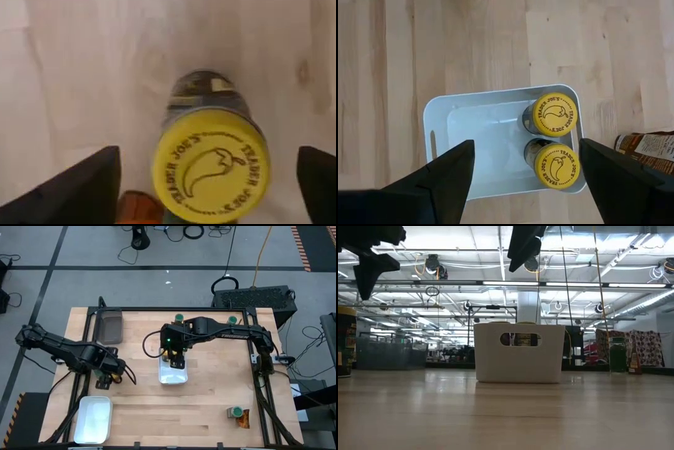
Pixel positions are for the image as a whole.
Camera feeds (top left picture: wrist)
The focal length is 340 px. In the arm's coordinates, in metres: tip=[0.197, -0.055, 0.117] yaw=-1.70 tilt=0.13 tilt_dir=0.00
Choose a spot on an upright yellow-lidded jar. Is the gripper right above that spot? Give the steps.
Upright yellow-lidded jar: pixel (210, 166)
Spot straight below the gripper: (205, 146)
Error right in the picture ≈ 0.002 m
Error up in the picture ≈ -0.009 m
Picture right, in the arm's axes = (cos(yaw), sin(yaw)) = (cos(-1.70), sin(-1.70)) = (-0.129, -0.992)
Picture up, in the arm's axes = (-sin(yaw), cos(yaw)) = (0.992, -0.129)
Move = error right × picture right + error up × picture up = 0.002 × (-0.129, -0.992) + (-0.009) × (0.992, -0.129) = (-0.009, -0.001) m
New position = tip + move = (0.197, -0.055) + (-0.009, -0.001) = (0.188, -0.056) m
Distance to move = √((-0.009)² + (-0.001)²) = 0.009 m
Lined up (within 0.02 m)? 0.009 < 0.02, so yes
